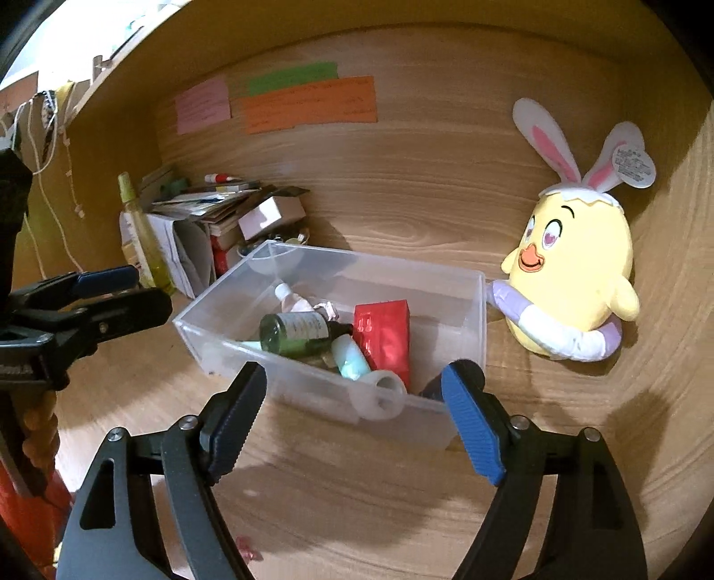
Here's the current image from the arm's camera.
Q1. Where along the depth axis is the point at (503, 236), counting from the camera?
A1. around 0.323m

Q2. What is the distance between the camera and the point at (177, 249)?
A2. around 0.316m

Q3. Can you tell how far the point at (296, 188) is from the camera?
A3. around 0.386m

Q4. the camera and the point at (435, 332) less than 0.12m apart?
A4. no

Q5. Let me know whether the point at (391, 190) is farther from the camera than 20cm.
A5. yes

